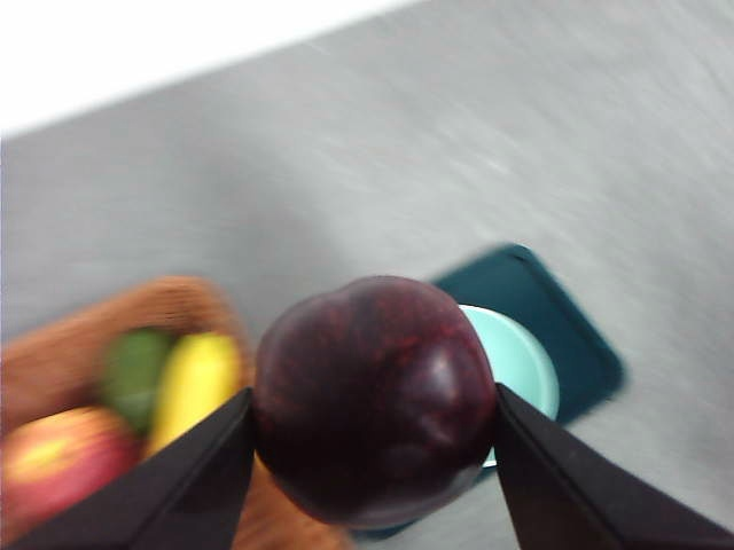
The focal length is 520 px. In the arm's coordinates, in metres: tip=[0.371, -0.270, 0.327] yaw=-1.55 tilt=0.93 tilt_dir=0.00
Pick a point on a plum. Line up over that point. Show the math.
Plum: pixel (374, 394)
Going straight down, the gripper lands at: (379, 400)
Gap right in the picture ≈ -0.002 m
Gap up in the picture ≈ -0.007 m
Picture right, in the arm's axes = (cos(yaw), sin(yaw)) = (cos(-1.55), sin(-1.55)) = (0.021, -1.000)
Picture up, in the arm's axes = (-sin(yaw), cos(yaw)) = (1.000, 0.021)
Move = gap right × picture right + gap up × picture up = -0.002 × (0.021, -1.000) + (-0.007) × (1.000, 0.021) = (-0.007, 0.002) m
New position = tip + move = (0.371, -0.270) + (-0.007, 0.002) = (0.364, -0.268) m
Distance to move = √((-0.007)² + 0.002²) = 0.007 m
Lined up before moving (within 0.02 m)? 0.007 < 0.02, so yes
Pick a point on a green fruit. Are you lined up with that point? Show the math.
Green fruit: pixel (137, 372)
Going straight down, the gripper lands at: (379, 400)
Gap right in the picture ≈ -0.164 m
Gap up in the picture ≈ 0.100 m
Picture right, in the arm's axes = (cos(yaw), sin(yaw)) = (cos(-1.55), sin(-1.55)) = (0.021, -1.000)
Picture up, in the arm's axes = (-sin(yaw), cos(yaw)) = (1.000, 0.021)
Move = gap right × picture right + gap up × picture up = -0.164 × (0.021, -1.000) + 0.100 × (1.000, 0.021) = (0.097, 0.166) m
New position = tip + move = (0.371, -0.270) + (0.097, 0.166) = (0.468, -0.104) m
Distance to move = √(0.097² + 0.166²) = 0.192 m
Lined up (within 0.02 m)? 0.192 ≥ 0.02, so no
